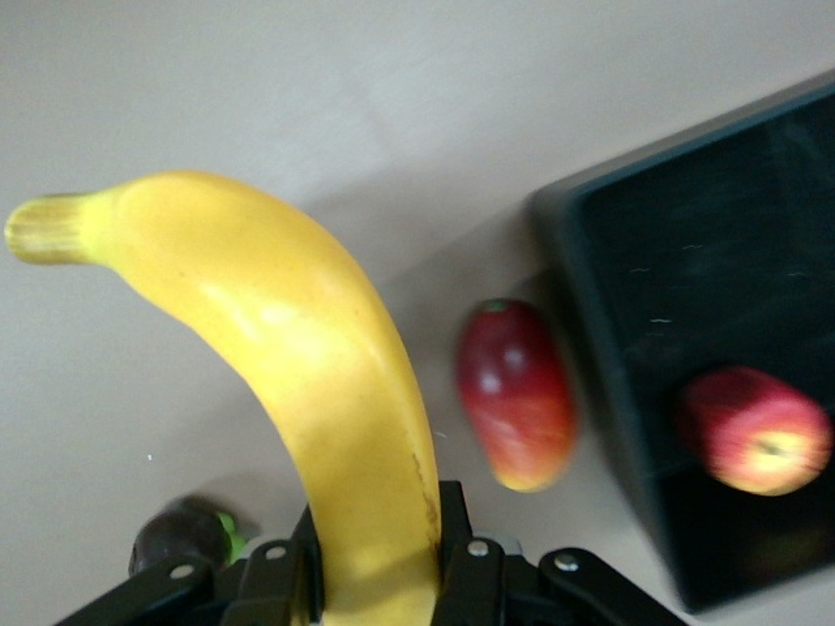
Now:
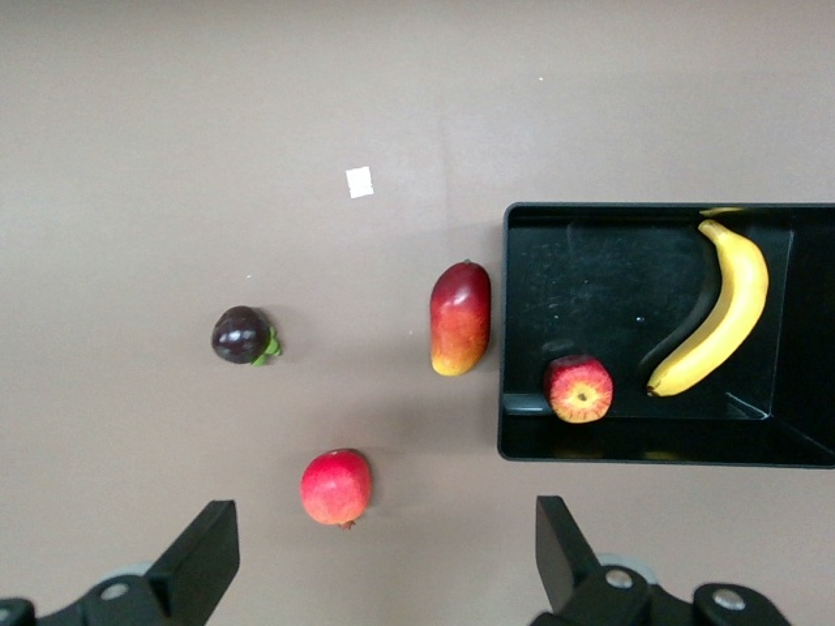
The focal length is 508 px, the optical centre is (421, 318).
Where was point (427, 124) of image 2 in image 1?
[322, 88]
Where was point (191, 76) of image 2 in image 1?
out of view
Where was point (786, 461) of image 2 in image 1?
out of view
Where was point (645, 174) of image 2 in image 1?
[741, 17]
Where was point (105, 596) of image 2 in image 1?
on the gripper
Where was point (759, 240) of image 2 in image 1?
out of view
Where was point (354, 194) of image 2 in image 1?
hidden
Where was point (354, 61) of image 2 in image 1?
[136, 23]
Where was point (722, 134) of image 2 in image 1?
out of view
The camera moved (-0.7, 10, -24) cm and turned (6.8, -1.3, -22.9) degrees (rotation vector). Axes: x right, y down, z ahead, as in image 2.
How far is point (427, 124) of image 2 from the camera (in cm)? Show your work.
In image 1: (322, 88)
Lens distortion: small
Without the rotation = (322, 88) rotated by (-6.8, 1.3, 22.9) degrees = (419, 139)
Parallax in y = 139 - 124 = 15 px
Pixels from centre = 139 - 318 = -179 px
Depth = (focal length * move down - pixels from centre * move ahead) / parallax = (508 * 10 - (-179) * (-24)) / 15 = (5080 - 4296) / 15 = 784 / 15 = 52.3 cm
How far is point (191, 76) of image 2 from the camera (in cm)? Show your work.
In image 1: out of view, so can't triangulate
Depth by eye ≈ 53.1 cm
